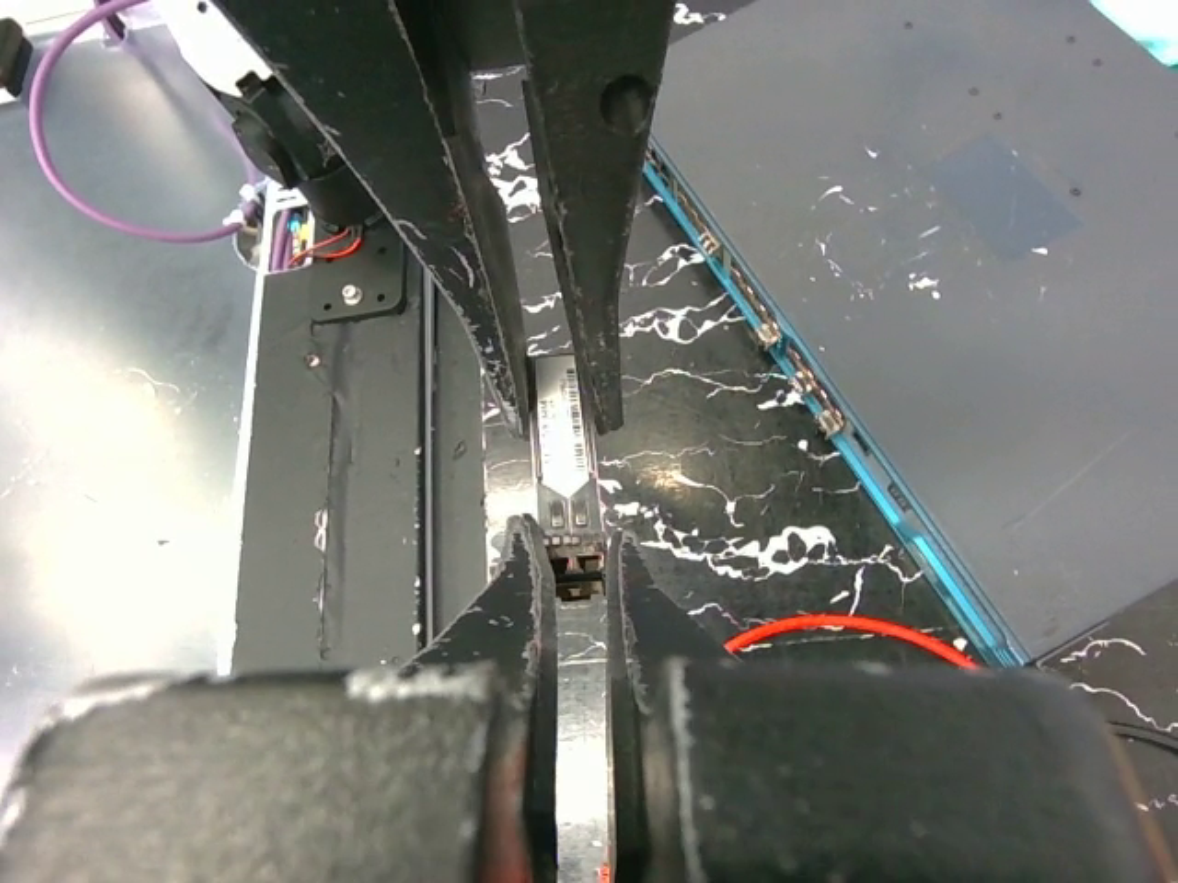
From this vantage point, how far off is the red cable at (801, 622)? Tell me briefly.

It's 0.390 meters away.

